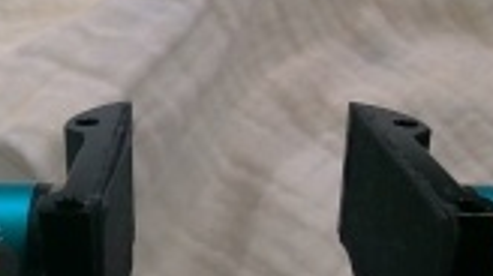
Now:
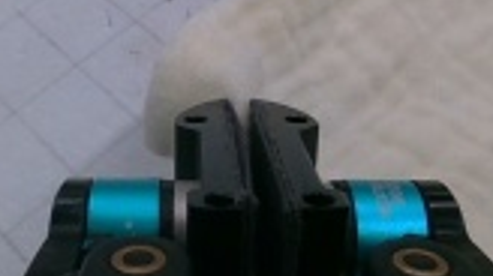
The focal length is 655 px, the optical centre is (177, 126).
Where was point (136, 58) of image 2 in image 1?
out of view
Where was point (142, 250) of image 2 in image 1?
on the gripper
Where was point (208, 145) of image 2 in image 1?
on the gripper
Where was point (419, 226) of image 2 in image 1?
on the gripper
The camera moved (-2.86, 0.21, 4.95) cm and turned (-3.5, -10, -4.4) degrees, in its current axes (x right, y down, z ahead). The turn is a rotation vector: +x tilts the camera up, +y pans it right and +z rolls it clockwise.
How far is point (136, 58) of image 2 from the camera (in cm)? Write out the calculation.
Match in image 1: out of view, so can't triangulate
Depth ≈ 16.2 cm
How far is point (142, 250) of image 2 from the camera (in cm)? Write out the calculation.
Match in image 1: it moves with the camera, so can't triangulate
Depth ≈ 7.2 cm
